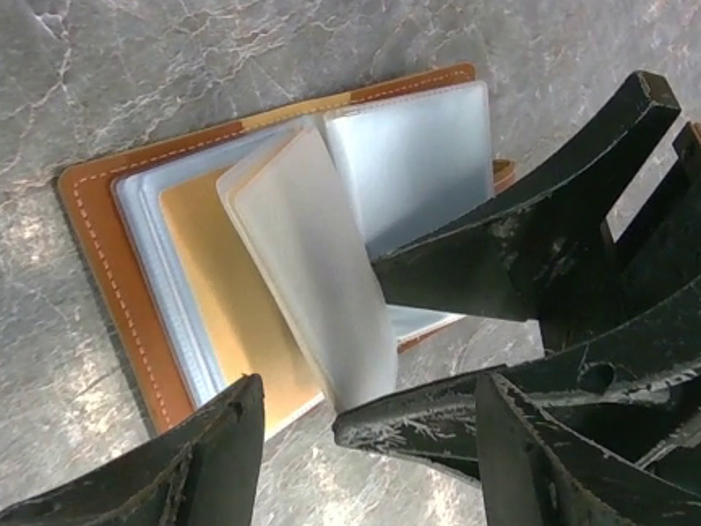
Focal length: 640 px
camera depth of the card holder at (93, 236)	17.4cm
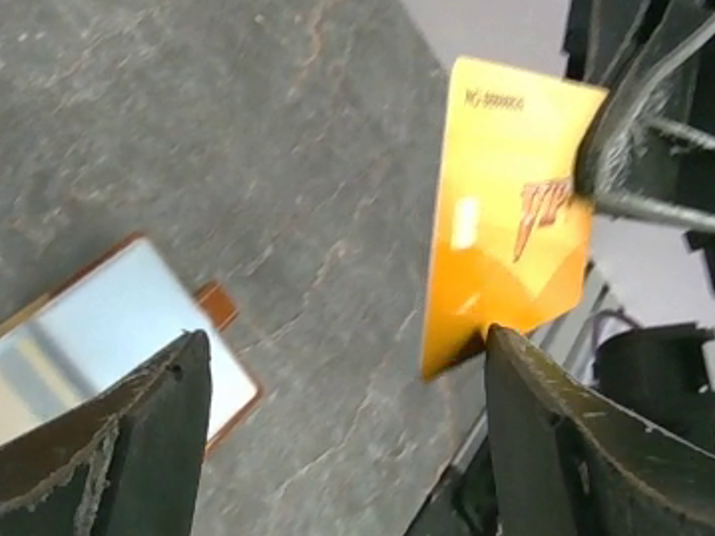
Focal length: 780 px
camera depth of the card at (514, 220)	15.4cm
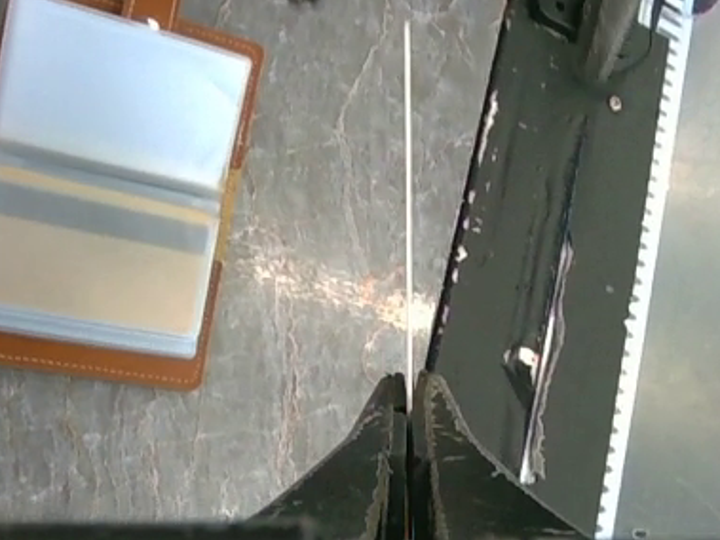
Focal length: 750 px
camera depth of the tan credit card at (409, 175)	38.1cm
